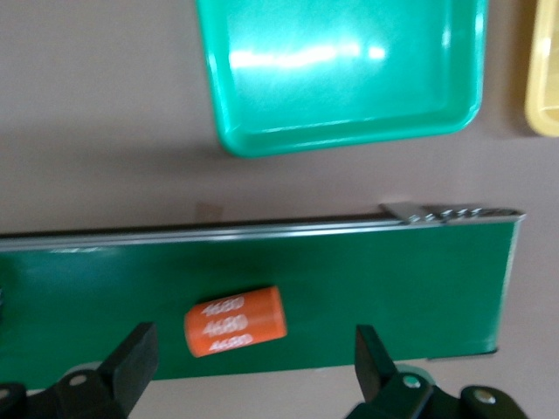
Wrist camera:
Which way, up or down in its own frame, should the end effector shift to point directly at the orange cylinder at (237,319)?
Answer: Move down.
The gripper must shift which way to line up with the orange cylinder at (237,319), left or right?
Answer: My answer: left.
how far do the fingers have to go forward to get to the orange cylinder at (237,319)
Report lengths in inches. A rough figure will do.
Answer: About 5 in.
